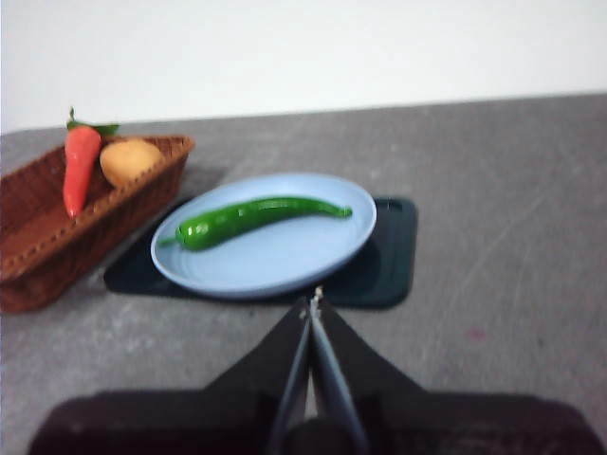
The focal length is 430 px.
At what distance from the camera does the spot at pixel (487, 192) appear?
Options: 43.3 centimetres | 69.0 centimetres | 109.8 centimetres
43.3 centimetres
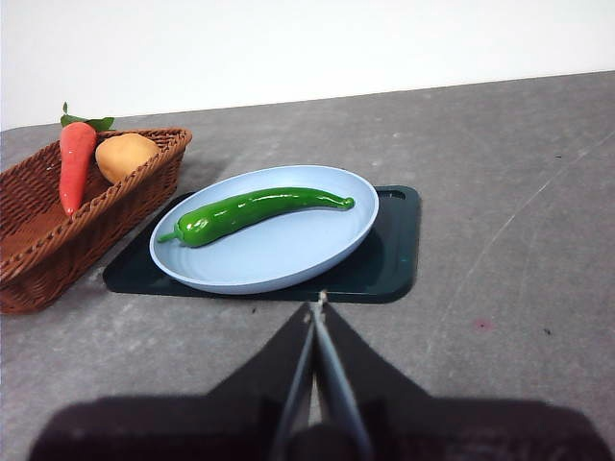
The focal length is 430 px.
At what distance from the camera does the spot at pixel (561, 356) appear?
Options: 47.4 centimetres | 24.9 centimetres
24.9 centimetres
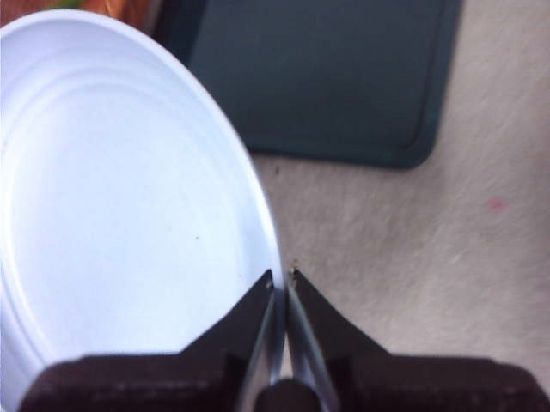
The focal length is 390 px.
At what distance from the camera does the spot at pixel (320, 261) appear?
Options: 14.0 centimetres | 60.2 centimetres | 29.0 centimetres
29.0 centimetres
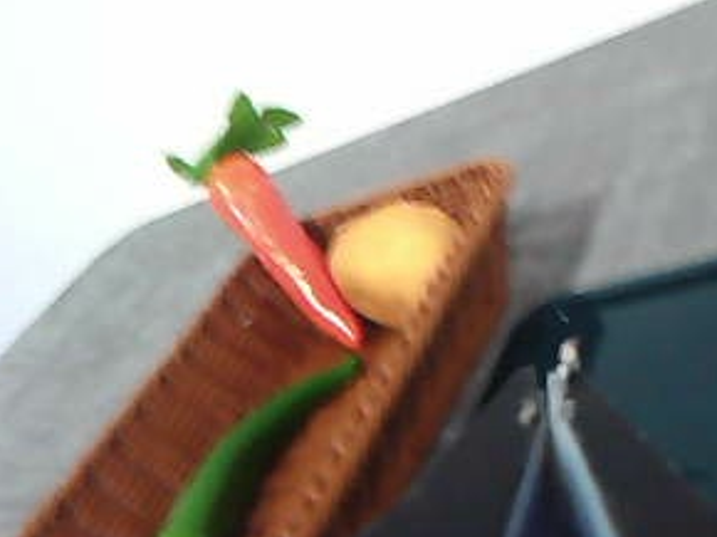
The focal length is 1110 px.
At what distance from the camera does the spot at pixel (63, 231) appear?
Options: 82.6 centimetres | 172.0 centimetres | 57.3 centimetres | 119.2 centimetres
119.2 centimetres
